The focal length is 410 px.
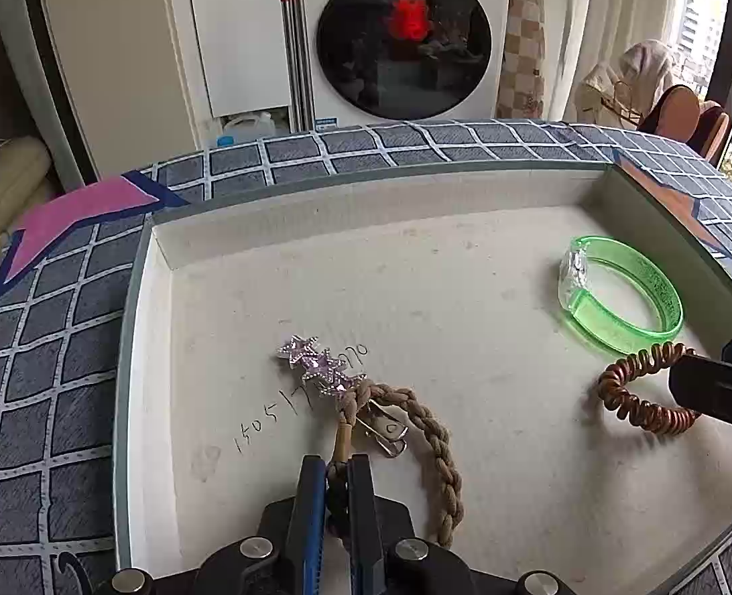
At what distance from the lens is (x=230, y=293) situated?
189 millimetres

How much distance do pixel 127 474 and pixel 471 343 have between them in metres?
0.138

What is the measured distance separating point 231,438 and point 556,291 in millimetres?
165

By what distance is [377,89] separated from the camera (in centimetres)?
107.6

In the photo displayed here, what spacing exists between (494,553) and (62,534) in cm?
16.0

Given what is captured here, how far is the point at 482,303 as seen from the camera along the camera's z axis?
0.185 meters

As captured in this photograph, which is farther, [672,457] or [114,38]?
[114,38]

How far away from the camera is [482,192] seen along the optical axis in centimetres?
22.8

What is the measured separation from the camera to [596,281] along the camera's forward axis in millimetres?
202

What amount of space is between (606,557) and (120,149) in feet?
3.328

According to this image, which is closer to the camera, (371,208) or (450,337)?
(450,337)

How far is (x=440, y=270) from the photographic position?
0.200m

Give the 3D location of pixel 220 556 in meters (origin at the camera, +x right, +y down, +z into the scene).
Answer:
(-0.028, 0.049, 0.064)

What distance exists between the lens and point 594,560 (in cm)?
10.4

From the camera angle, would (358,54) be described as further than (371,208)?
Yes

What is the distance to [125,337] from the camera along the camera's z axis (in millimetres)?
134

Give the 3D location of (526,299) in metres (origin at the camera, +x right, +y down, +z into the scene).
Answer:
(0.077, -0.001, 0.188)

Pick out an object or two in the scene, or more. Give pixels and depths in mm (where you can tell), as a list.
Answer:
- shallow white tray (401, 200): 218 mm
- silver star hair clip (321, 365): 154 mm
- washing machine (401, 17): 932 mm
- green translucent bangle (618, 302)
- tan braided rope bracelet (436, 439)
